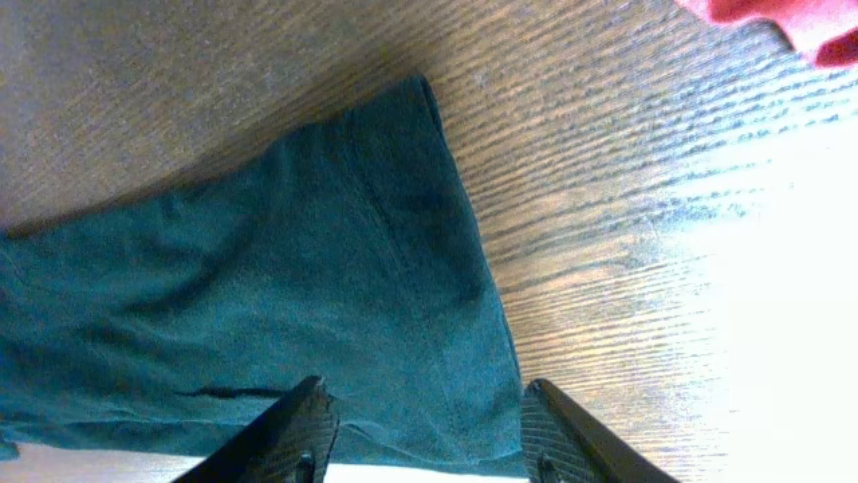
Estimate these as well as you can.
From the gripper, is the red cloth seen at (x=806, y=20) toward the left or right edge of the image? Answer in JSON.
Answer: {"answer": "right"}
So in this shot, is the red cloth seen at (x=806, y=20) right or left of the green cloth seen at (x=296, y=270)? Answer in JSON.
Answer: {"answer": "right"}
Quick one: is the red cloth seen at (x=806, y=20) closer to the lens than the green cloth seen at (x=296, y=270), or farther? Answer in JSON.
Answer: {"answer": "closer"}
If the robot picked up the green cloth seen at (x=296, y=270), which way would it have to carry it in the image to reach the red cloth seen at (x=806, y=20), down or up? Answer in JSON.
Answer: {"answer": "up"}
